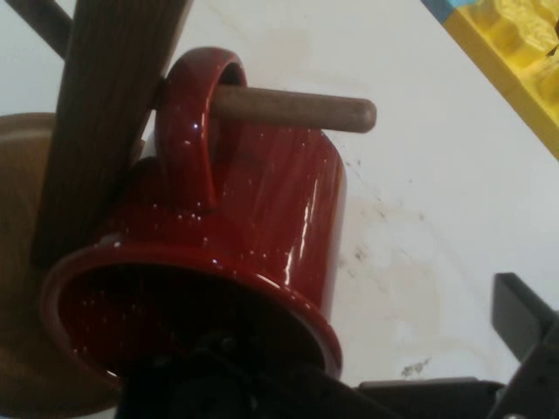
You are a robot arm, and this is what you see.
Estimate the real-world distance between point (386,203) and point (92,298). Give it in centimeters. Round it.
About 24 centimeters, straight-line.
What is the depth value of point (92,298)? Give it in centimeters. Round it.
19 centimeters from the camera.
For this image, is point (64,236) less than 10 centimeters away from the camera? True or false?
False
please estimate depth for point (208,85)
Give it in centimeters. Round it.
Around 15 centimeters.
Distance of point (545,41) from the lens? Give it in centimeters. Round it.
Roughly 115 centimeters.
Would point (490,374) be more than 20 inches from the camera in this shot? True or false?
False
